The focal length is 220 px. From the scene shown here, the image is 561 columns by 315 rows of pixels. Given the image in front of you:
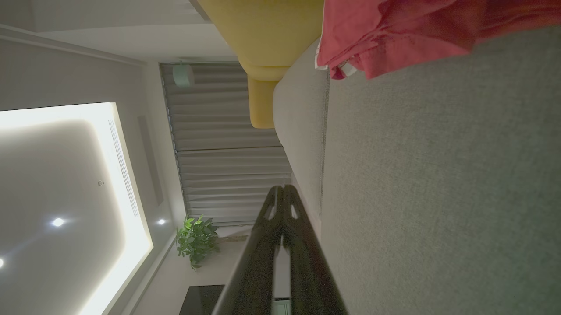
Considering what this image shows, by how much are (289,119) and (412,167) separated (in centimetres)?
82.2

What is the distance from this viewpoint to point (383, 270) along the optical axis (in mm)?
201

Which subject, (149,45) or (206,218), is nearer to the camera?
(149,45)

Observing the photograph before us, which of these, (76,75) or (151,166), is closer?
(76,75)

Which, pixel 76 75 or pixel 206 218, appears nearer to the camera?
pixel 76 75

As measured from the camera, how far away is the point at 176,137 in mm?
3680

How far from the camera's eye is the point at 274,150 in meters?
3.859

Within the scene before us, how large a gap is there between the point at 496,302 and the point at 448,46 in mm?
130

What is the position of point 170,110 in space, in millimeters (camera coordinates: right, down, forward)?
(-1823, -1063, 3534)

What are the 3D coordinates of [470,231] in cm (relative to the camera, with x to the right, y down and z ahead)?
(10.7, 3.2, 11.8)

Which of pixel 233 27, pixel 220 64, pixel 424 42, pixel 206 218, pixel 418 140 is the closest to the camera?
pixel 424 42

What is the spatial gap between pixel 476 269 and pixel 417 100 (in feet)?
0.371

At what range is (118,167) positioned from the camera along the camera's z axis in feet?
8.386

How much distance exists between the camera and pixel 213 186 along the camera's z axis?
4021 millimetres

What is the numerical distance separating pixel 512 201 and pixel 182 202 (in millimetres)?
4357

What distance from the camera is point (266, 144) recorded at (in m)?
3.815

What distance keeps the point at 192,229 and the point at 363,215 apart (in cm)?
361.2

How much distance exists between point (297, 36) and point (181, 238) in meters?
3.449

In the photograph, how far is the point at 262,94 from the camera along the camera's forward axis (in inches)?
105.95

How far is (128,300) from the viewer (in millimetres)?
2690

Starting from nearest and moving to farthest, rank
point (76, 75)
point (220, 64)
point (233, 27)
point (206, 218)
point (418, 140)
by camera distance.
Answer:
point (418, 140) < point (233, 27) < point (76, 75) < point (220, 64) < point (206, 218)

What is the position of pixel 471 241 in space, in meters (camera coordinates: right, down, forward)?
(0.107, 0.037, 0.117)

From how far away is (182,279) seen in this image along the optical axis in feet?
9.994
